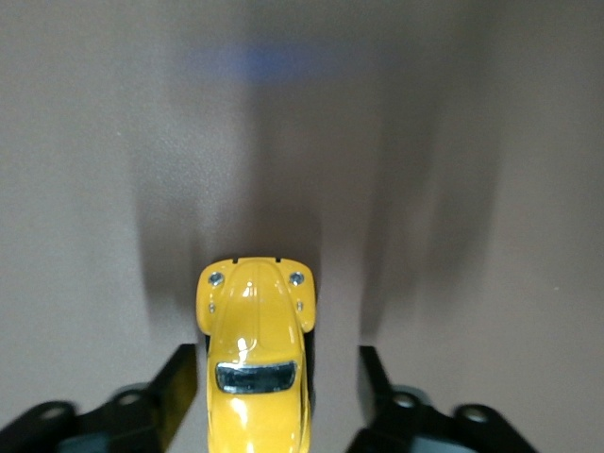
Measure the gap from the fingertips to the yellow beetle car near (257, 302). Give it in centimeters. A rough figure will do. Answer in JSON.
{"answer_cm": 4}

